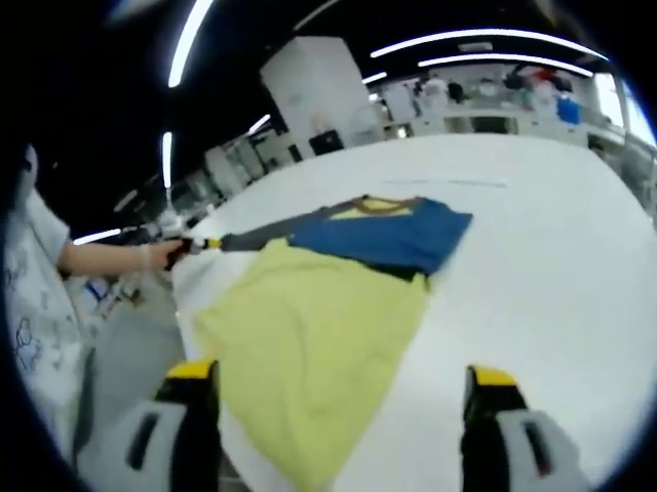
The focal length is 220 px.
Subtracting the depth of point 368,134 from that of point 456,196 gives -2169 mm.
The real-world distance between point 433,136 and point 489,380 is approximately 1044 mm.
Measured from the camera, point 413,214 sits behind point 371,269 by 62 mm.
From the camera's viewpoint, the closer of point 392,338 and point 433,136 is point 392,338.
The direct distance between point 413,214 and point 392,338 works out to 226 mm.
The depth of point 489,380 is 69 mm.
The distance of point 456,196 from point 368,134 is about 2715 mm.
